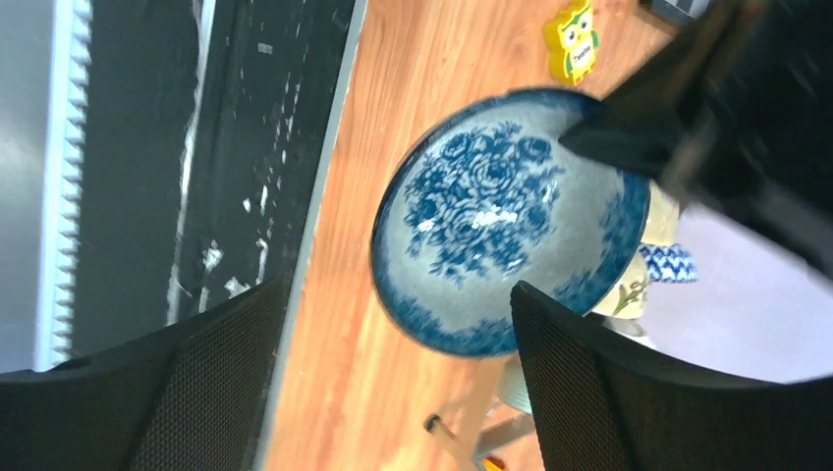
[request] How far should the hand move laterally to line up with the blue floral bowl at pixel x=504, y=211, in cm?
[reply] Right: 4.9cm
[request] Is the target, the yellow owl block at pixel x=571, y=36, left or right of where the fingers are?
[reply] Right
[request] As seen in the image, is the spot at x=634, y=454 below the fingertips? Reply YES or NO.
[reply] YES
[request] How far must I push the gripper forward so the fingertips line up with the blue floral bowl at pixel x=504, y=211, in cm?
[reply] 5.6cm
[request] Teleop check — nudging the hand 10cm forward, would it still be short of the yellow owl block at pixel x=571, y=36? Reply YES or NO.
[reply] YES
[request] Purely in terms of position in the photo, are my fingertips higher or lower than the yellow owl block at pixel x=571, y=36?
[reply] Lower
